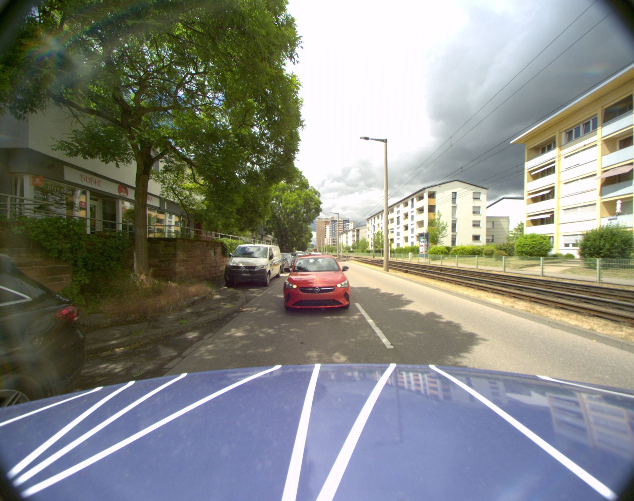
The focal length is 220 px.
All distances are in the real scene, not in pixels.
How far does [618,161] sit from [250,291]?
97.5 ft

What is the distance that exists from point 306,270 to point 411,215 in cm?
4655

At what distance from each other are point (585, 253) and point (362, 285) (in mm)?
15062

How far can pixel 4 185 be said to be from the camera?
261 inches

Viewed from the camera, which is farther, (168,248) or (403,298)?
(168,248)

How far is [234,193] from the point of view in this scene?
198 inches

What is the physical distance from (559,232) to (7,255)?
1399 inches

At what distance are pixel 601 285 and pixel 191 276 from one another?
57.3 ft

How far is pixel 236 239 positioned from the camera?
1512cm

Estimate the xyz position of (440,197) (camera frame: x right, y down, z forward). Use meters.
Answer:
(23.39, -10.59, 42.46)

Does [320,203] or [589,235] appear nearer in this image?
[589,235]

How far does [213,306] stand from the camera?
6.31m

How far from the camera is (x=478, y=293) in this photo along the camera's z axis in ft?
26.4

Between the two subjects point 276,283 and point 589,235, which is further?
point 589,235

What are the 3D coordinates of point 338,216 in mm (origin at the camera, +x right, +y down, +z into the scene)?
(4409, -7770, 47503)

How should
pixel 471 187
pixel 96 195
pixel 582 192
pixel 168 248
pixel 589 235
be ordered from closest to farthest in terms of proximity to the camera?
1. pixel 168 248
2. pixel 96 195
3. pixel 589 235
4. pixel 582 192
5. pixel 471 187

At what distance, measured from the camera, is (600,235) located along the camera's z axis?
13071 millimetres

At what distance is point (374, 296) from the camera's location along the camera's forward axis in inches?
297

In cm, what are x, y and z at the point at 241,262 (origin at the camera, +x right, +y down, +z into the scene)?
(-338, 40, 977)

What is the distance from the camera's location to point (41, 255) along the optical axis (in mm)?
3854

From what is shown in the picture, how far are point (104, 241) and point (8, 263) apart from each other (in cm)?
326

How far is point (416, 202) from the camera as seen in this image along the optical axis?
46.6 meters

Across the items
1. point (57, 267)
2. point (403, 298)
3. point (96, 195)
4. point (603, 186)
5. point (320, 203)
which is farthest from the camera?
point (320, 203)
